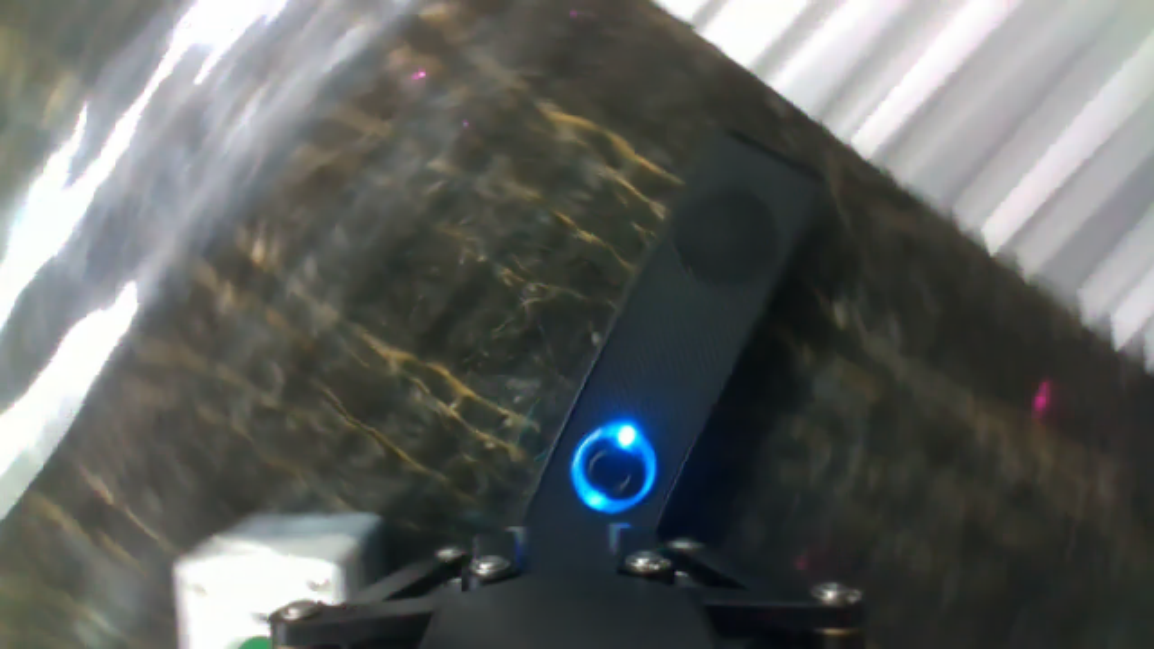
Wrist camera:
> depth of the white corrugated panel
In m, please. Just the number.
0.394
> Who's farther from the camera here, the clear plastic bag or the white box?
clear plastic bag
